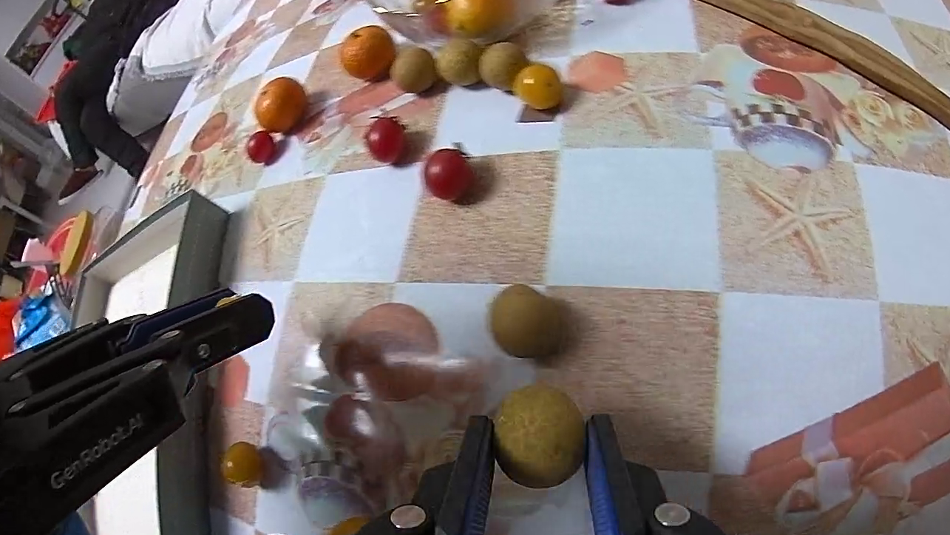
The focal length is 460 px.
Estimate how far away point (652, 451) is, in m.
0.145
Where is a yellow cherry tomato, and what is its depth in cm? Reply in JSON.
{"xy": [537, 86], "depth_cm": 18.5}
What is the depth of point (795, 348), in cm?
14.2
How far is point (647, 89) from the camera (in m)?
0.189
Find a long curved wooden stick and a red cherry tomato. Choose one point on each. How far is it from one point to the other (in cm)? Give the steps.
Long curved wooden stick: pixel (771, 12), depth ≈ 17.6 cm
Red cherry tomato: pixel (446, 169), depth ≈ 18.0 cm
Difference across the image ≈ 18.8 cm
Depth difference = 18.0 - 17.6 = 0.4 cm
Straight-line distance = √(difference across the image² + depth difference²) = √(18.8² + 0.4²) = 18.8 cm
